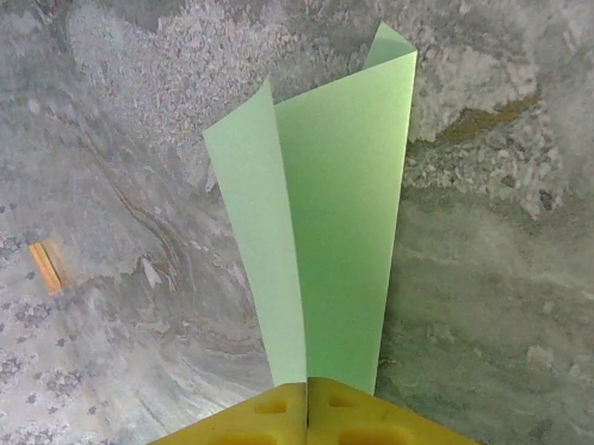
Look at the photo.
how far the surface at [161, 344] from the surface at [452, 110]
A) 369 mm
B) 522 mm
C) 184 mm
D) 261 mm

D

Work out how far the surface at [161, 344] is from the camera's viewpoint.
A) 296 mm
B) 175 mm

A

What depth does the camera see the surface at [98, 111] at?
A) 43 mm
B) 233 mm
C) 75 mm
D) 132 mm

B

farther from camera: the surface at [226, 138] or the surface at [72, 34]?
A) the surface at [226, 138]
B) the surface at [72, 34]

B

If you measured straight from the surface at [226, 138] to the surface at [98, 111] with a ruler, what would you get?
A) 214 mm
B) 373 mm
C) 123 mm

C

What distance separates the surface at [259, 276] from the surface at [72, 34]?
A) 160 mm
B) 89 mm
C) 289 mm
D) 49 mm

A

